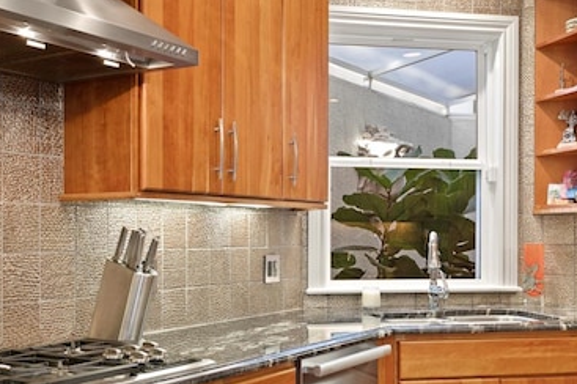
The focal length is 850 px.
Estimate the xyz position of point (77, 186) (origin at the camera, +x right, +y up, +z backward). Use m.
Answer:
(-0.66, 0.02, -2.65)

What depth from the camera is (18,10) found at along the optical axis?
1.86 meters

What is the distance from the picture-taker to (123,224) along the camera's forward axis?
2.90m

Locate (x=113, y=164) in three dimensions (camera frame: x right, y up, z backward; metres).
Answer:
(-0.53, 0.08, -2.57)

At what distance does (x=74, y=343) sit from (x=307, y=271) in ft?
5.38

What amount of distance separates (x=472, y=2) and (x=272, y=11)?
1.43 metres

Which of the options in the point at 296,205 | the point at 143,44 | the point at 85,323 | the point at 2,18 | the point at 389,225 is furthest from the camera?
the point at 389,225

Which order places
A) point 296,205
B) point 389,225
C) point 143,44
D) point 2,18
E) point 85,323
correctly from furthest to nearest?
point 389,225 → point 296,205 → point 85,323 → point 143,44 → point 2,18

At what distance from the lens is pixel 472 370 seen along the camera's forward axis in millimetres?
3371

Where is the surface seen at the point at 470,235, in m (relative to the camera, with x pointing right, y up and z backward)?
(0.90, -0.22, -4.27)

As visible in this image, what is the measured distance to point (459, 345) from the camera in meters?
3.35

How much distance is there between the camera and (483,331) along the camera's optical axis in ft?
11.0

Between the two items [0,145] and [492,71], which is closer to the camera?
[0,145]

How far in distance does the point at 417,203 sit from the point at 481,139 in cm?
46

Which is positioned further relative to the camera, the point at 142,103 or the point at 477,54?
the point at 477,54

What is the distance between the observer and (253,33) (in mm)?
3062

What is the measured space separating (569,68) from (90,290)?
2629mm

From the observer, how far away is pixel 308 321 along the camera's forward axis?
3.43 metres

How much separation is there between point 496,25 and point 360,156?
0.92m

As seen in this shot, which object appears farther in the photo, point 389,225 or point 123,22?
point 389,225

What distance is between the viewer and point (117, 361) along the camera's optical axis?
85.1 inches

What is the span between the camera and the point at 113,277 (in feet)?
8.21

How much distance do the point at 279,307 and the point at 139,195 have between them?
54.0 inches
